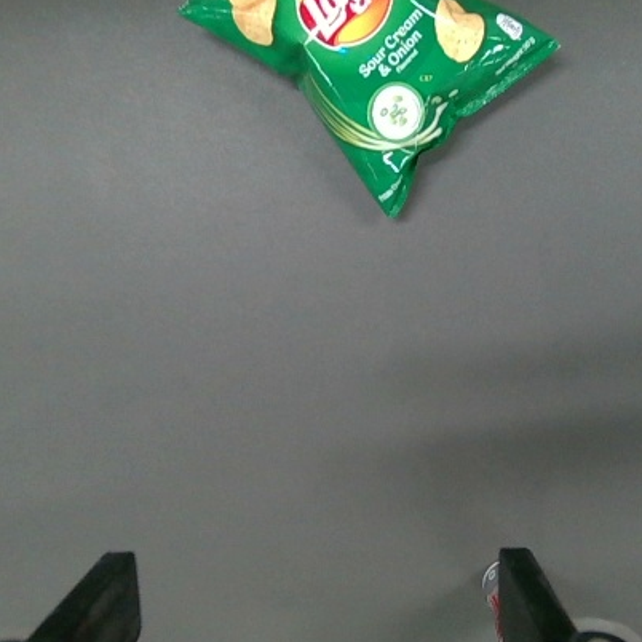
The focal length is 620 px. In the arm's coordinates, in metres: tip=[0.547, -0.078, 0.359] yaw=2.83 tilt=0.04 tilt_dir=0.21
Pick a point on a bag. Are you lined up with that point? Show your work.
Bag: at (368, 47)
Spot straight below the gripper: (358, 336)
Gap right in the picture ≈ 0.010 m
Gap up in the picture ≈ 0.200 m
Picture right, in the arm's axes = (cos(yaw), sin(yaw)) = (cos(2.83), sin(2.83)) = (-0.952, 0.307)
Picture up, in the arm's axes = (-sin(yaw), cos(yaw)) = (-0.307, -0.952)
Move = gap right × picture right + gap up × picture up = 0.010 × (-0.952, 0.307) + 0.200 × (-0.307, -0.952) = (-0.071, -0.187) m
New position = tip + move = (0.547, -0.078) + (-0.071, -0.187) = (0.476, -0.265) m
Distance to move = √((-0.071)² + (-0.187)²) = 0.200 m
Lined up (within 0.02 m)? 0.200 ≥ 0.02, so no
